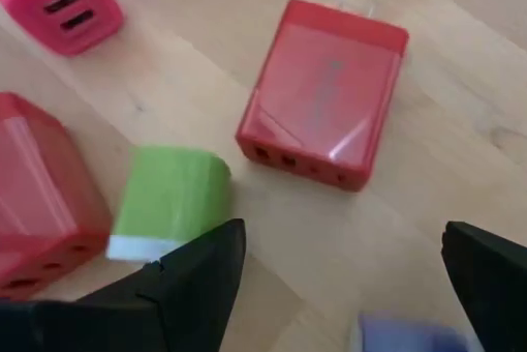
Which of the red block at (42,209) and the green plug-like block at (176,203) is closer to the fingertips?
green plug-like block
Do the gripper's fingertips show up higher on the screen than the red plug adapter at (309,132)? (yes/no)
no
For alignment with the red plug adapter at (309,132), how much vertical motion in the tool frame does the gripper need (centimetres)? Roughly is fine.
up: 3
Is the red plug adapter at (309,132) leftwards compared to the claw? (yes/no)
yes
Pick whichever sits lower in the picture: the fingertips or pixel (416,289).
pixel (416,289)
